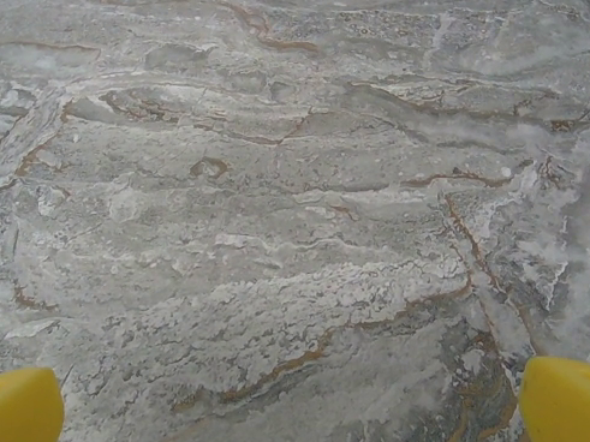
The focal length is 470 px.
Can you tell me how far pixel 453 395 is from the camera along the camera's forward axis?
14.6cm

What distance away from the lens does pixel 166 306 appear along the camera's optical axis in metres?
0.16

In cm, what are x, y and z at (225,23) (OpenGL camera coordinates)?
(-3.8, 10.8, -25.3)

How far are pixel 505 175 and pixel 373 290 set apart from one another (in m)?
0.08

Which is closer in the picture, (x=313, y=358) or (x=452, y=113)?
(x=313, y=358)

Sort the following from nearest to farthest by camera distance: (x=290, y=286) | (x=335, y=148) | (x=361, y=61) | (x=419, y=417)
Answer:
(x=419, y=417) < (x=290, y=286) < (x=335, y=148) < (x=361, y=61)

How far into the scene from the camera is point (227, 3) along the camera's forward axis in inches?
10.41

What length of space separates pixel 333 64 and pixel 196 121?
3.05 inches

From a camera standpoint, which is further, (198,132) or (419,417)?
(198,132)

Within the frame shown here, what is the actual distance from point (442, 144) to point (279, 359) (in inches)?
4.67

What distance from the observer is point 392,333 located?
15.6cm

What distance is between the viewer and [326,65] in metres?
0.23

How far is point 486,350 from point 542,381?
68 mm

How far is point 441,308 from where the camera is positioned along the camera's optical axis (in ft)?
0.53

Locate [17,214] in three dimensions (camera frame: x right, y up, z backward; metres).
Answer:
(-0.106, 0.003, -0.176)

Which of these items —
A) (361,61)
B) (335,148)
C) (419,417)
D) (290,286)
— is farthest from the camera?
(361,61)

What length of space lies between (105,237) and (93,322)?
0.03m

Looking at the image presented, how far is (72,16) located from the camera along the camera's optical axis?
0.826 feet

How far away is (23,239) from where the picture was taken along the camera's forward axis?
17.0 centimetres

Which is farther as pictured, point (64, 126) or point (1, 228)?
point (64, 126)

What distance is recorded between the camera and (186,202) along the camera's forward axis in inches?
7.20

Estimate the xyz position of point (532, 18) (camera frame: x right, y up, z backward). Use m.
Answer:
(0.137, 0.117, -0.267)

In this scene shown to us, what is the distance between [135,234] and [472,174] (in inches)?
5.44
